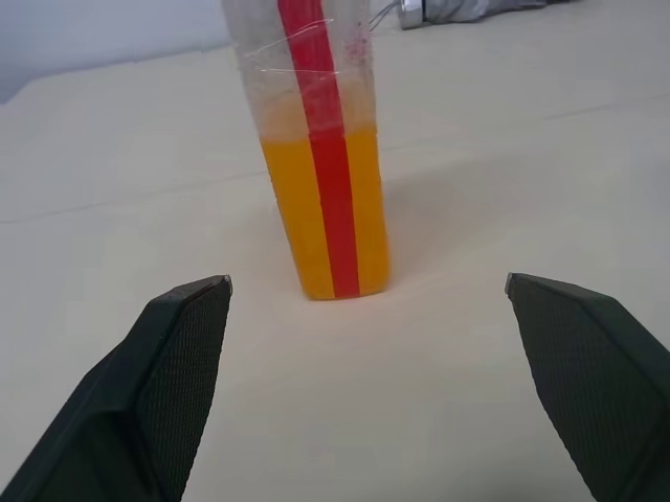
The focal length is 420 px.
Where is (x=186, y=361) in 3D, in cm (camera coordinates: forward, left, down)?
(7.3, 2.7, 1.9)

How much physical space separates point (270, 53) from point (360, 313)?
0.359 ft

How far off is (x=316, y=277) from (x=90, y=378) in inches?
4.83

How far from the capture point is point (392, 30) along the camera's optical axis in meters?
0.500

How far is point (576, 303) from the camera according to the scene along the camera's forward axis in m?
0.076

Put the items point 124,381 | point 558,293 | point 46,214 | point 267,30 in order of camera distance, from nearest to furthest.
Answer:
point 124,381 < point 558,293 < point 267,30 < point 46,214

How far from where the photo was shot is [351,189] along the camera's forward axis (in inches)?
6.15

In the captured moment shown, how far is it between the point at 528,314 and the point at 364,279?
94 millimetres

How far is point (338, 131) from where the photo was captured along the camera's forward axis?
0.144 metres

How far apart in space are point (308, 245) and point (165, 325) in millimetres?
104

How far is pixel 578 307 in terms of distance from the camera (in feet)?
0.247

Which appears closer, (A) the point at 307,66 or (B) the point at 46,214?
(A) the point at 307,66

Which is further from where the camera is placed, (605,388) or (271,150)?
(271,150)

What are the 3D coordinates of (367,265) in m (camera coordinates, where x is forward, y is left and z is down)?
(0.178, -0.013, 0.005)

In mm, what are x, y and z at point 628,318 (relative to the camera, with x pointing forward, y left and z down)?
(70, -49, 11)

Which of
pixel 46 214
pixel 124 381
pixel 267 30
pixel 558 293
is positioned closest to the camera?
pixel 124 381

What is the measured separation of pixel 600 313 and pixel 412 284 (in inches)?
4.76

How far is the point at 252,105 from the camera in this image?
143 millimetres

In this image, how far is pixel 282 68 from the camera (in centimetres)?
13.5

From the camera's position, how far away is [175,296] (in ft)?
0.265

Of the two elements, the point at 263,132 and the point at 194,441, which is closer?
the point at 194,441

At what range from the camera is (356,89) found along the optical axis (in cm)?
13.8
